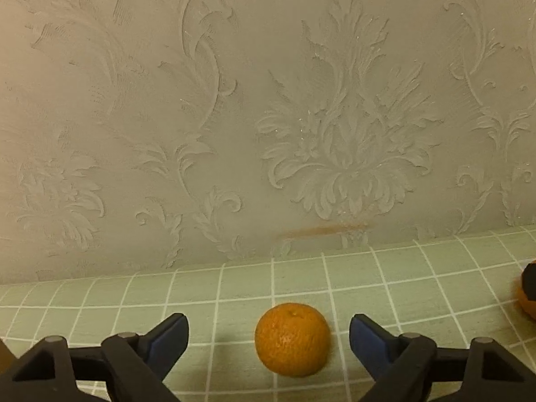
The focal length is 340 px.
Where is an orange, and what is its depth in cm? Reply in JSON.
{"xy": [292, 337], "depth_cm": 15.5}
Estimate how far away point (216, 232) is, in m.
0.265
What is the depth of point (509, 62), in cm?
18.3
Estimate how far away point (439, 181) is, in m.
0.241
